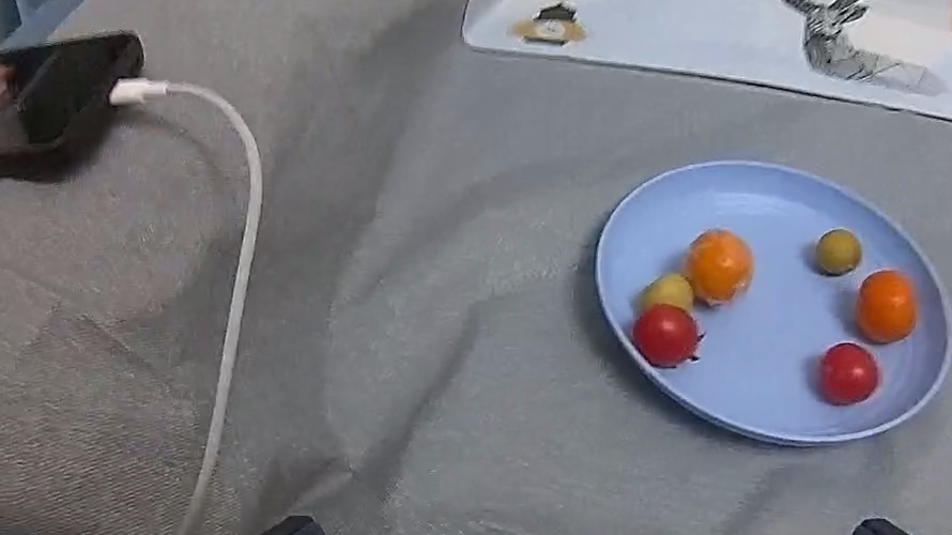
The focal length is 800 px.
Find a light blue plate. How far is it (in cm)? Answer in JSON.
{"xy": [750, 383], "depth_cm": 39.3}
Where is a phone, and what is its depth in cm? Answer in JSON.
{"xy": [18, 112], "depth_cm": 22.9}
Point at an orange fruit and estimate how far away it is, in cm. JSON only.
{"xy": [886, 310], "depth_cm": 40.2}
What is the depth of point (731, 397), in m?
0.39
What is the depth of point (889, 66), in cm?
61.1
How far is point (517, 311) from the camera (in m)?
0.41
